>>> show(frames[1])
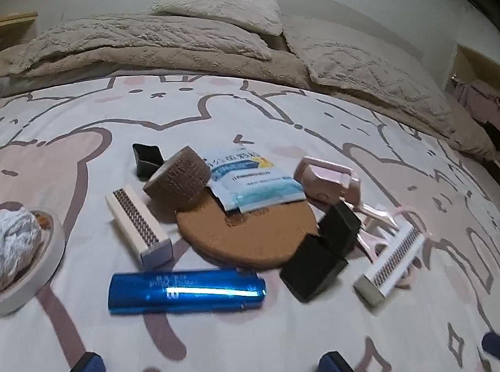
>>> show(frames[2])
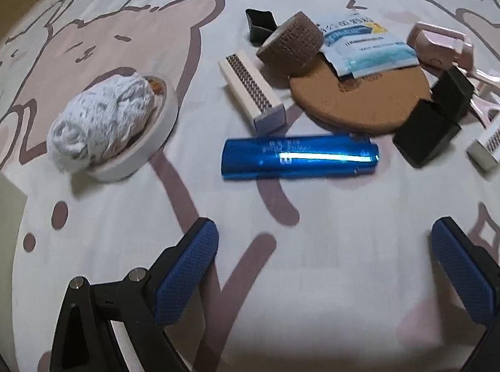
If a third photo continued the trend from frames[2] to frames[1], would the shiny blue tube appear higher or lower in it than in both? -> lower
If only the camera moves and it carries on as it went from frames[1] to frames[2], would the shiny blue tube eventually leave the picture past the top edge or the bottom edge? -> the top edge
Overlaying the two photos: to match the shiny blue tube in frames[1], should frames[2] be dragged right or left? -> left
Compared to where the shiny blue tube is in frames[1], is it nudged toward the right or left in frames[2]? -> right
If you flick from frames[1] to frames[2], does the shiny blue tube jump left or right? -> right
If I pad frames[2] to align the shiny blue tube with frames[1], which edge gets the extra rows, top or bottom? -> top
